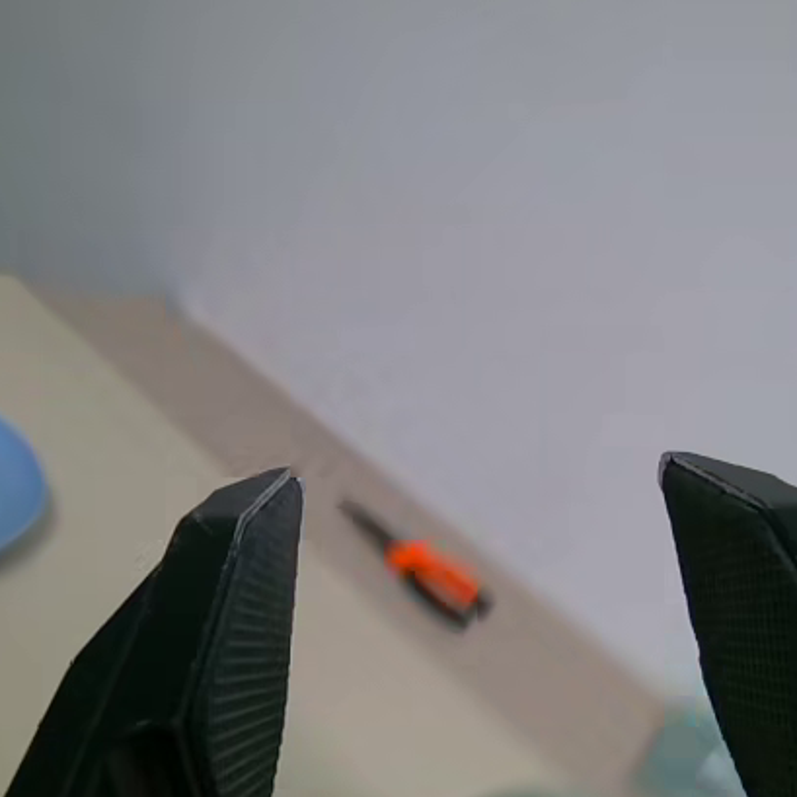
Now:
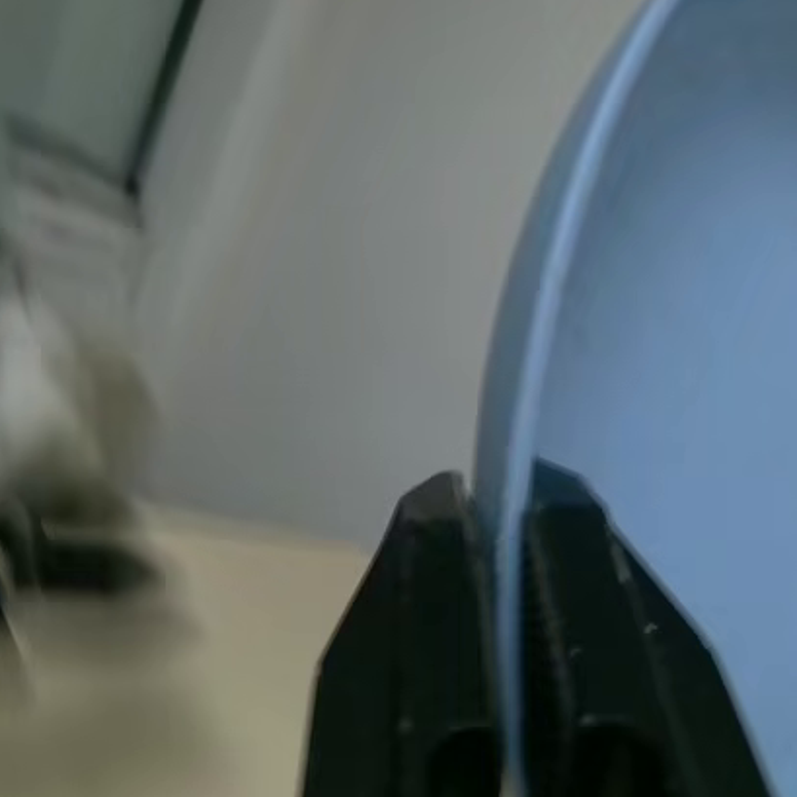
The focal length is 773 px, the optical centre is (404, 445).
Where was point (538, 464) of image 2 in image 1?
on the gripper
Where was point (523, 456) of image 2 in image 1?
moved
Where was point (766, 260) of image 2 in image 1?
out of view
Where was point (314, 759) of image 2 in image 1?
on the gripper
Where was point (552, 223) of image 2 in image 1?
moved
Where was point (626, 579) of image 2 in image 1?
on the gripper
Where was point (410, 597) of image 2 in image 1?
on the gripper
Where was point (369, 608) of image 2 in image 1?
on the gripper
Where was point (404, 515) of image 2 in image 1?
on the gripper
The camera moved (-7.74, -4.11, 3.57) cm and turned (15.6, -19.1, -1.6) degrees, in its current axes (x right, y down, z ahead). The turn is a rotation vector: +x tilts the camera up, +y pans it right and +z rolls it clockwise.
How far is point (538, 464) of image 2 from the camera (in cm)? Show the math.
In image 1: it moves with the camera, so can't triangulate
Depth by eye ≈ 8.0 cm
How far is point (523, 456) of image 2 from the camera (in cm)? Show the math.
In image 1: it moved, so can't triangulate
Depth by eye ≈ 7.5 cm
